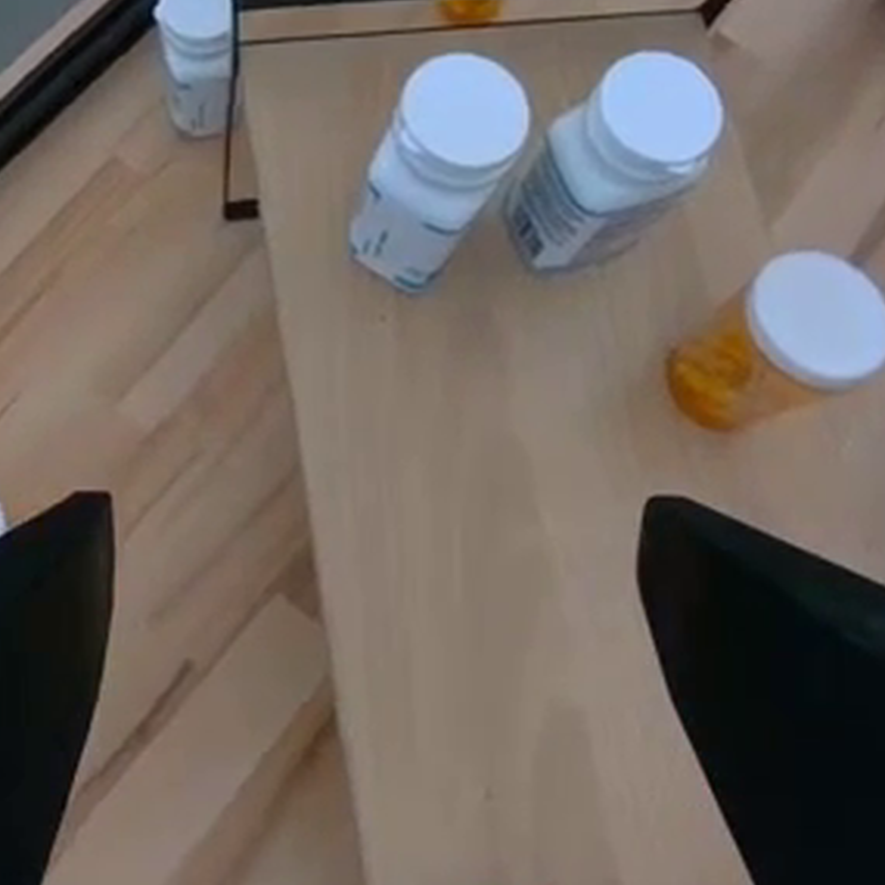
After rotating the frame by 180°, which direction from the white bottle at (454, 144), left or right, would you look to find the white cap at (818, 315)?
left
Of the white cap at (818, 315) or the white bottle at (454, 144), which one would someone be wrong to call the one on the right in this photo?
the white bottle
